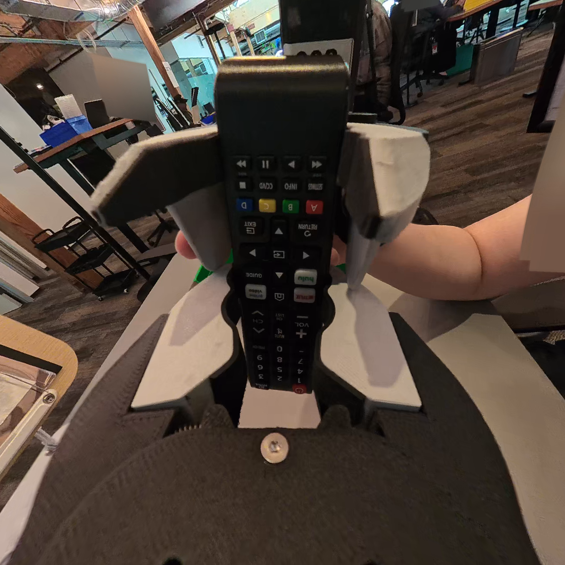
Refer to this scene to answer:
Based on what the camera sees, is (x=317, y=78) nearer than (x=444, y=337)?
Yes

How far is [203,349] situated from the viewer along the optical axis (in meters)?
0.076

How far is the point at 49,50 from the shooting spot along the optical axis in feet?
15.456

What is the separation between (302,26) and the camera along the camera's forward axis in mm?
126

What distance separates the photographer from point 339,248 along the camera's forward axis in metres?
0.219

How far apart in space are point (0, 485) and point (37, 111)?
6584 millimetres

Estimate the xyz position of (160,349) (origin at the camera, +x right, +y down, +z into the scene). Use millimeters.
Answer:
(-39, 21, 75)

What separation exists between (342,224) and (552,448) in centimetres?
31.3

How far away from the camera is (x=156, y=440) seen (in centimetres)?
5.1

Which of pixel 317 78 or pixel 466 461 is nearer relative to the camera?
pixel 466 461

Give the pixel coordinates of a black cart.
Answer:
(86, 253)

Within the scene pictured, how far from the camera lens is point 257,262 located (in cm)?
10.7

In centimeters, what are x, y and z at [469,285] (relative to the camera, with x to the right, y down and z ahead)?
(24.1, 0.4, 30.5)

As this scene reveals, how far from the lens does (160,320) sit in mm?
87

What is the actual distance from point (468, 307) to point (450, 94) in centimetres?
421.4

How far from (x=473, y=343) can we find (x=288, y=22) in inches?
14.86

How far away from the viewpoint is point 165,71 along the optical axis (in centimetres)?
482.3

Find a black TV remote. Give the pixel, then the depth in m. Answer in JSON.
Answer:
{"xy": [279, 214], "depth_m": 0.094}
